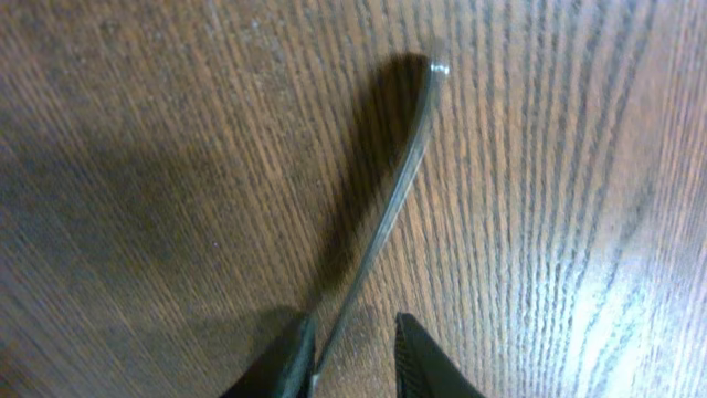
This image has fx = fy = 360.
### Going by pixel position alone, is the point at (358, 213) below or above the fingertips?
above

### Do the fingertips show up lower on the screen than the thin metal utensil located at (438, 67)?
yes

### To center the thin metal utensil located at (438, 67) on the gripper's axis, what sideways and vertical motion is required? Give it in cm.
right 1.9 centimeters / up 6.4 centimeters

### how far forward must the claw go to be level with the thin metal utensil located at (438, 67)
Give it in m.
0.012 meters

